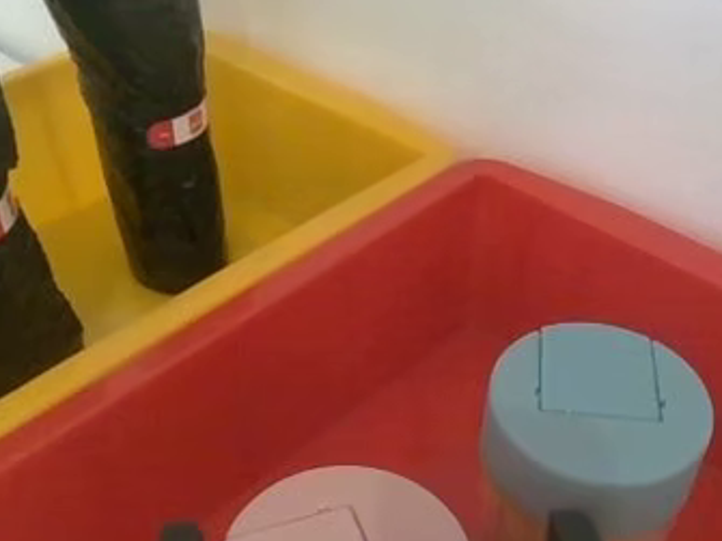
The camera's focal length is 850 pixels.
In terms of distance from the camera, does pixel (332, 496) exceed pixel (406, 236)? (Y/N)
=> N
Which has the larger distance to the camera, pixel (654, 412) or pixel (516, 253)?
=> pixel (516, 253)
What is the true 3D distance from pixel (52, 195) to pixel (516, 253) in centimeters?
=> 20.9 cm
